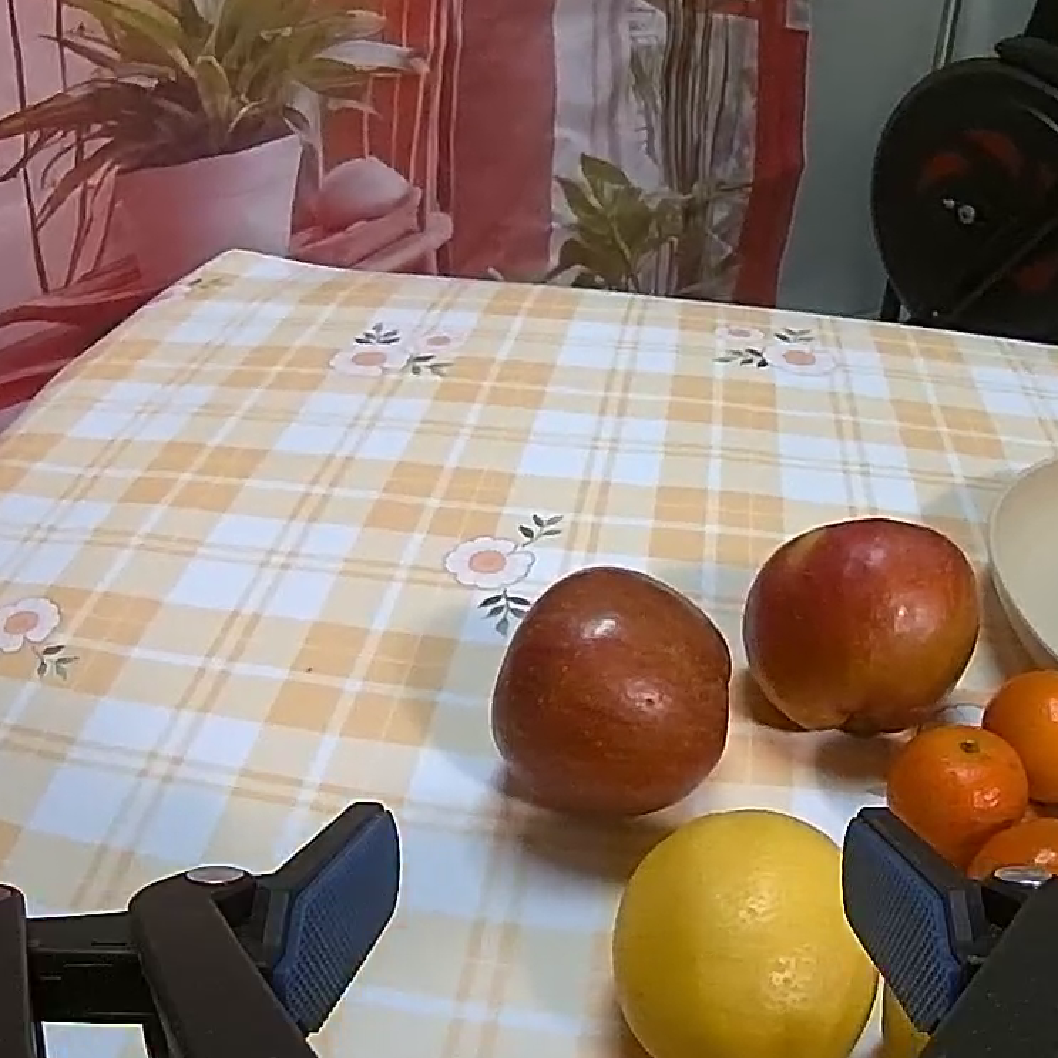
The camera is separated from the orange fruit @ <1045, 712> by 27.3 centimeters.
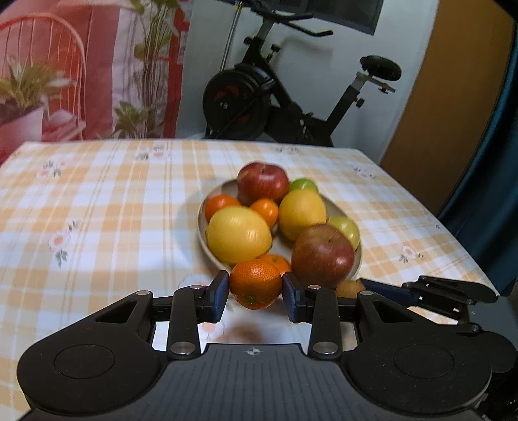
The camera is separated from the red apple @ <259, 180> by 27.4 centimeters.
